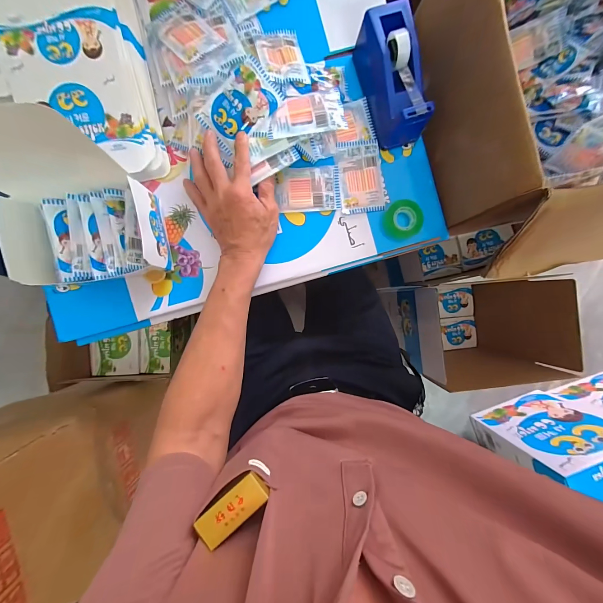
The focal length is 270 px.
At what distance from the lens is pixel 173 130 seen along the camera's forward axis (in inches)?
15.62

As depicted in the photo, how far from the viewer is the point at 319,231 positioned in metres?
0.415

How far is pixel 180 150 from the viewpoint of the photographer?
396mm

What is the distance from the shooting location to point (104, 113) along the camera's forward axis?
13.88 inches

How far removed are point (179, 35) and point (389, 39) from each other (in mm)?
280

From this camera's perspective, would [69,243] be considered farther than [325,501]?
Yes

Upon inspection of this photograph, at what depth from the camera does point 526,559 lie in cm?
15.8

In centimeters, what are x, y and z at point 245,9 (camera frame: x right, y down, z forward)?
(-8.1, -42.2, 39.7)

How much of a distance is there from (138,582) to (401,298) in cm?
71.5

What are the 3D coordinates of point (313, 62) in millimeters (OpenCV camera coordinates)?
(19, -358, 411)

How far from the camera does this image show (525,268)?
0.424 metres

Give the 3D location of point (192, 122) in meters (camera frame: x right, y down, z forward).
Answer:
(-0.150, -0.245, 0.376)

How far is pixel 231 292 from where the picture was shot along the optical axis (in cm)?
33.8

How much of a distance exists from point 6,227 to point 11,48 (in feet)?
0.767

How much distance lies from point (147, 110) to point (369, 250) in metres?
0.361

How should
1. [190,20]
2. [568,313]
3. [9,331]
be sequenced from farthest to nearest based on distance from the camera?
[9,331], [568,313], [190,20]

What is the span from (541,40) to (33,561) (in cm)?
102.2

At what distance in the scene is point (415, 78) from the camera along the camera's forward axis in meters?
0.358

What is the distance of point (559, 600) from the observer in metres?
0.143

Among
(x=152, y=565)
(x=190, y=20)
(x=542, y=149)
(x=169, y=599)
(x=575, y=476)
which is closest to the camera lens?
(x=169, y=599)

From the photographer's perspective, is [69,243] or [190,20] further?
[190,20]

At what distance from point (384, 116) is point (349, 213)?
138 mm

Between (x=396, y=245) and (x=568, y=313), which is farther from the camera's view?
(x=568, y=313)
